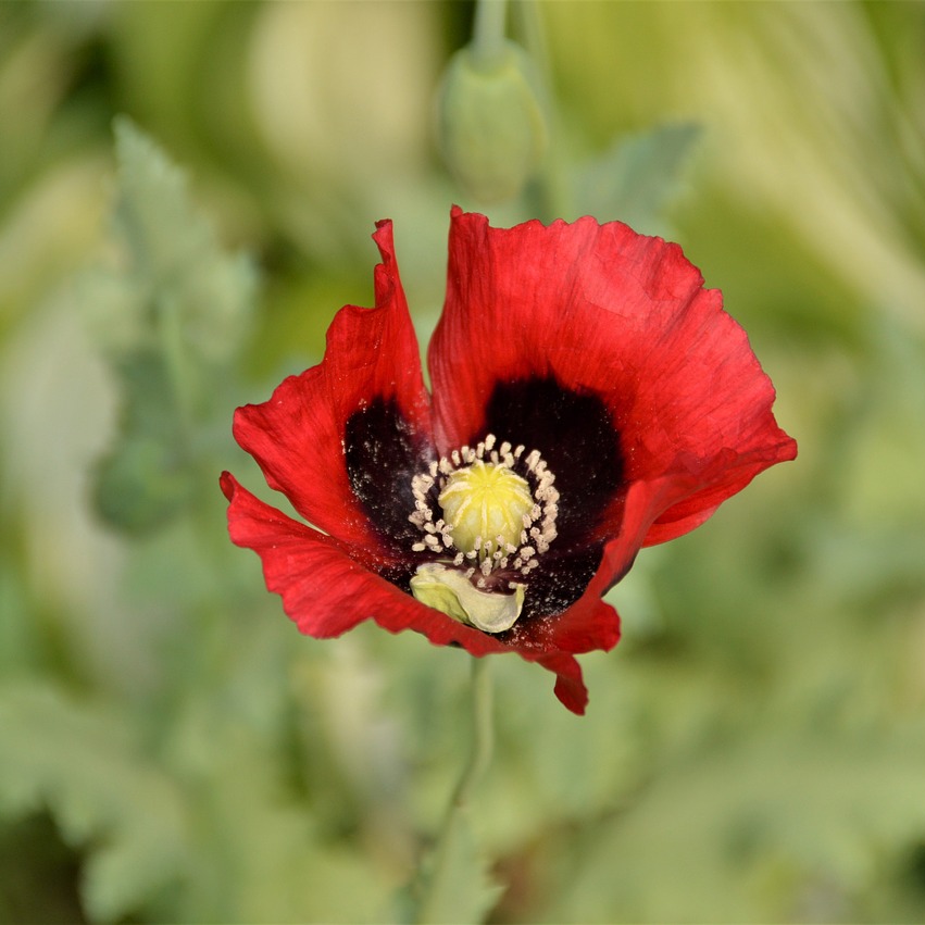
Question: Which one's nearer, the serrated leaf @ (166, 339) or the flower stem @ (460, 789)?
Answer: Comparing how far the serrated leaf @ (166, 339) and the flower stem @ (460, 789) are from the camera, the nearer is the flower stem.

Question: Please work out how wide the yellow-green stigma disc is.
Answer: A gripper closing on the yellow-green stigma disc needs an opening of about 15mm.

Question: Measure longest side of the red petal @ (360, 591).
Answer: Taking its longest dimension, the red petal @ (360, 591) measures about 54mm.

